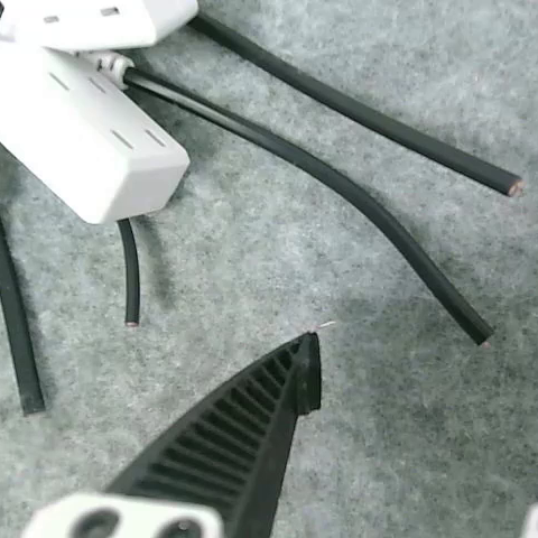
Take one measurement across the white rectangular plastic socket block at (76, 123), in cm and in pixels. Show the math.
Actual size ≈ 3.5 cm
Endpoints: (33, 171), (112, 84)
Size in the image = √((112 - 33)² + (171 - 84)²) = 118 px
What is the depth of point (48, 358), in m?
0.155
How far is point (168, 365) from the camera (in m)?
0.151
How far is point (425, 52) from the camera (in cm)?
15.1
